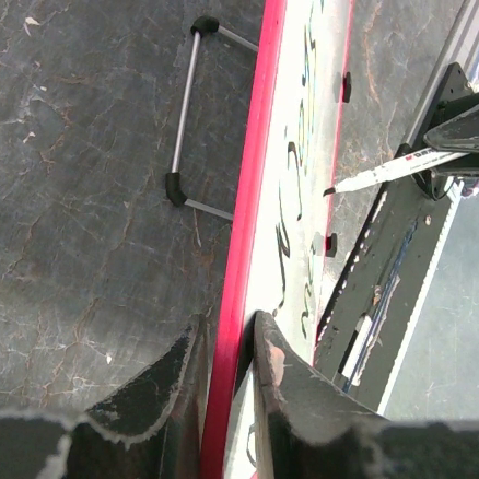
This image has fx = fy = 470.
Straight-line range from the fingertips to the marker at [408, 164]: 0.155 metres.
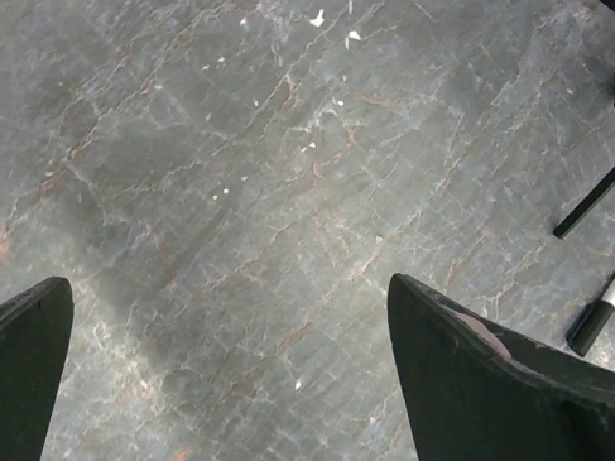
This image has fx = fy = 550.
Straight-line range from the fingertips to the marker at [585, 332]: 0.343 metres.
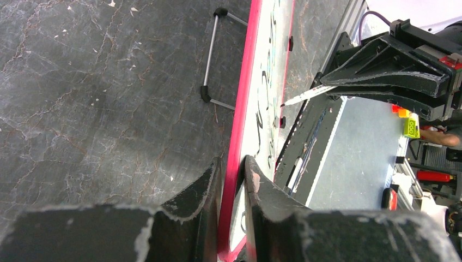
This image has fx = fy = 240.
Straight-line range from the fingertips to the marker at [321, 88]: 0.202 metres.
